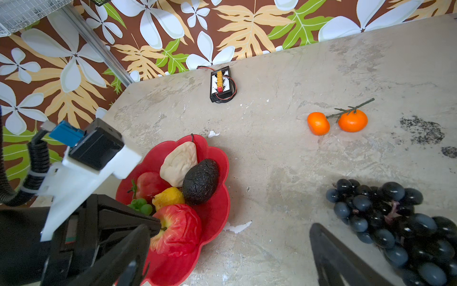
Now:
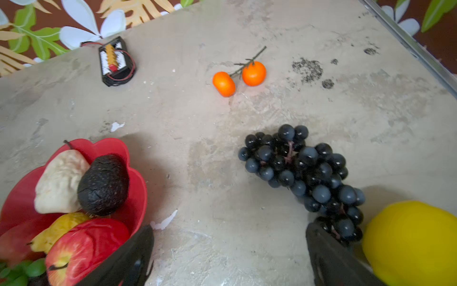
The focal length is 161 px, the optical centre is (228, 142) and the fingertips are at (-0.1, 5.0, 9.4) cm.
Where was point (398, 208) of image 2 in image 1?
out of view
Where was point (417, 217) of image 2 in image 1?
out of view
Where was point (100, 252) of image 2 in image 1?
[185, 236]
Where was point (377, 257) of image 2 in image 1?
out of view
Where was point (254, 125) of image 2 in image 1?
[343, 170]
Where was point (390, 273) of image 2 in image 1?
out of view
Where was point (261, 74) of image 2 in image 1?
[361, 122]
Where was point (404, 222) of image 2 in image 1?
out of view
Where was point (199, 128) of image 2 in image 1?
[284, 156]
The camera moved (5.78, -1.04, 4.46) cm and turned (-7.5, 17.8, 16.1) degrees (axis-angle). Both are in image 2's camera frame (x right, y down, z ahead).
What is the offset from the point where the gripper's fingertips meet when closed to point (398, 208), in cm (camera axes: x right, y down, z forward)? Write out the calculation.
In image 1: out of view, so can't triangulate
Depth ≈ 15.0 cm
Right of the camera ≈ 16.0 cm
Down from the camera ≈ 5.8 cm
From the fingertips = (right, down, depth) − fingertips = (16.0, 5.8, 15.0) − (-0.1, 5.0, 9.4) = (16.1, 0.8, 5.6) cm
Would closing now pinch that exact spot? no
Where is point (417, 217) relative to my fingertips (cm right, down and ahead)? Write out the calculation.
In image 1: out of view, so can't triangulate
Depth ≈ 13.9 cm
Right of the camera ≈ 16.5 cm
Down from the camera ≈ 6.1 cm
From the fingertips = (right, down, depth) − fingertips = (16.5, 6.1, 13.9) − (-0.1, 5.0, 9.4) = (16.6, 1.1, 4.5) cm
Would closing now pinch that exact spot? no
